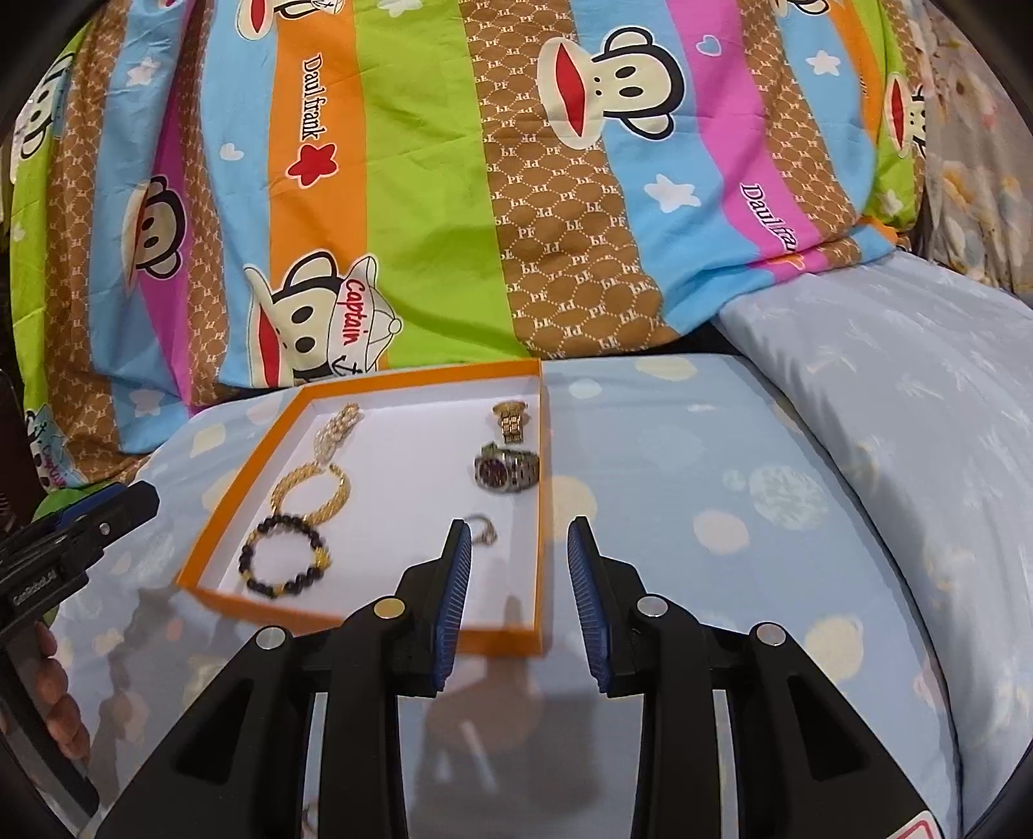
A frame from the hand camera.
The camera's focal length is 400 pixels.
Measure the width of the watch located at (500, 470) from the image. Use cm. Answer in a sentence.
Width-wise, the watch located at (500, 470) comes in at 2.6 cm.
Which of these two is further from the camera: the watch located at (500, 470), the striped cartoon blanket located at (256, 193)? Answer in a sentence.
Looking at the watch located at (500, 470) and the striped cartoon blanket located at (256, 193), the one further back is the striped cartoon blanket.
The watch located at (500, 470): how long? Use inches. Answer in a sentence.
The span of the watch located at (500, 470) along its longest direction is 1.5 in.
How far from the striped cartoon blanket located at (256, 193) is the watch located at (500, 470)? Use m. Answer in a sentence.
The estimated distance from the striped cartoon blanket located at (256, 193) to the watch located at (500, 470) is 0.480 m.
